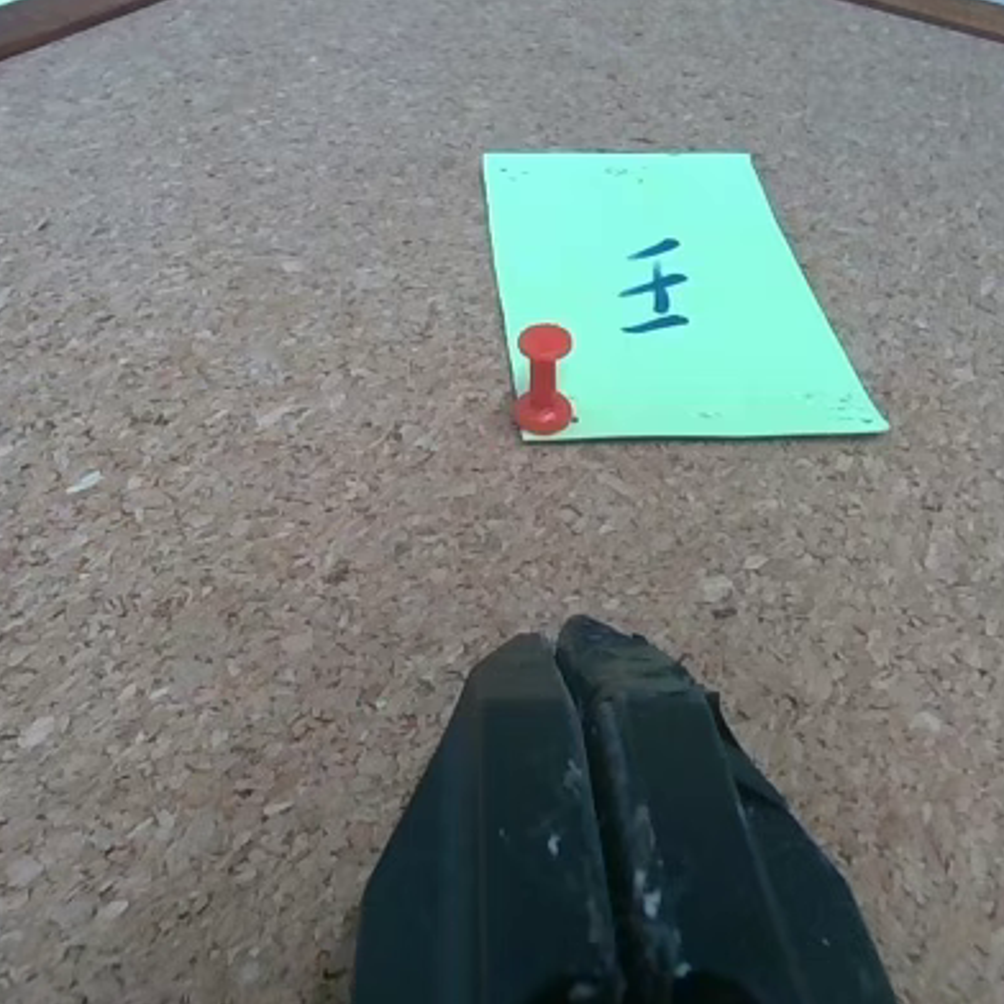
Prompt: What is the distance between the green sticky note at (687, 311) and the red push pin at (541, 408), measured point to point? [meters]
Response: ~0.038 m

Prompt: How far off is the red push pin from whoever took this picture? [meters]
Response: ~0.135 m

